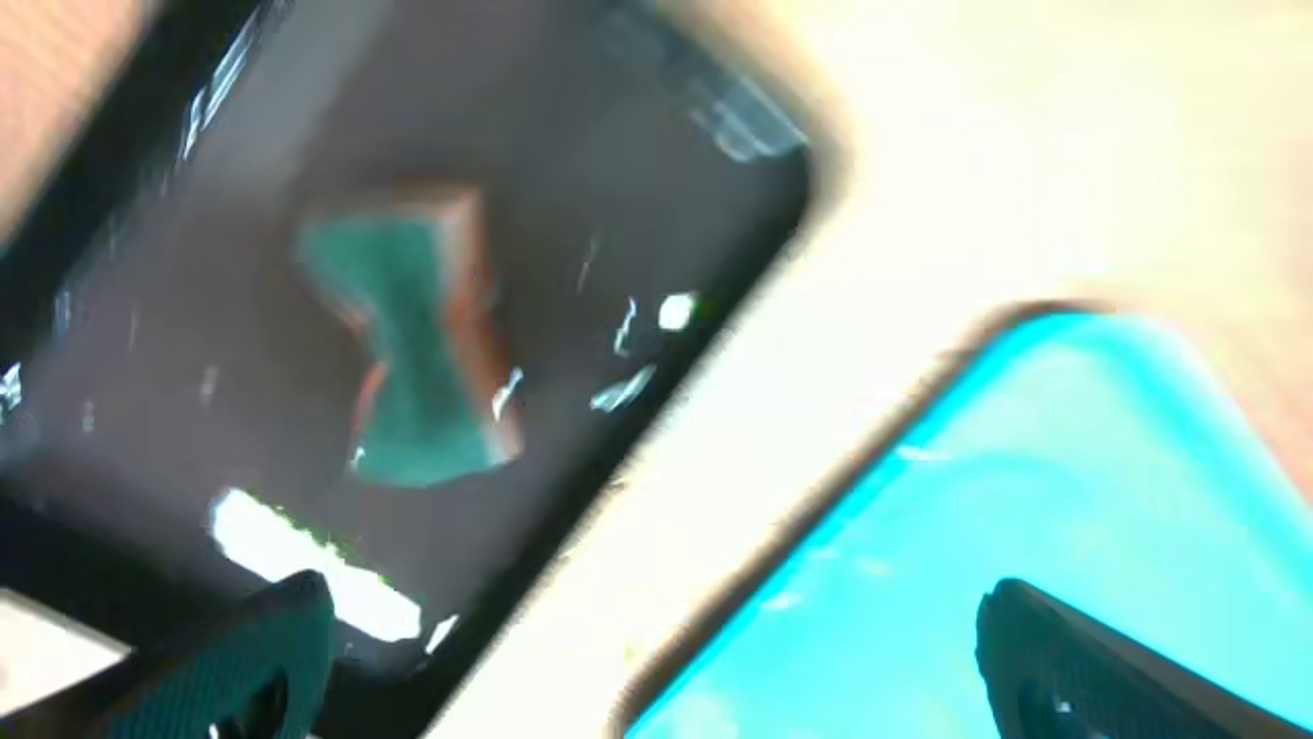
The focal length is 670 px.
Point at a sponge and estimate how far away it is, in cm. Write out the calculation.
Position in the image: (394, 265)
Opposite edges: (384, 201), (440, 481)
Size in the image = sqrt((440 - 384)**2 + (481 - 201)**2) = 286 px
True size ~ 9.9 cm
Depth = focal length * true size / size in the image = 670 * 9.9 / 286 = 23.2 cm
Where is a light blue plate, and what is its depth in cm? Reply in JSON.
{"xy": [1082, 479], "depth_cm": 29.9}
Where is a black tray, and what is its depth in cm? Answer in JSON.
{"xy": [321, 101], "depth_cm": 22.0}
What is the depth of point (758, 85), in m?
0.244
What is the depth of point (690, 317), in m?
0.255
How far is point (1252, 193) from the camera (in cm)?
28.6
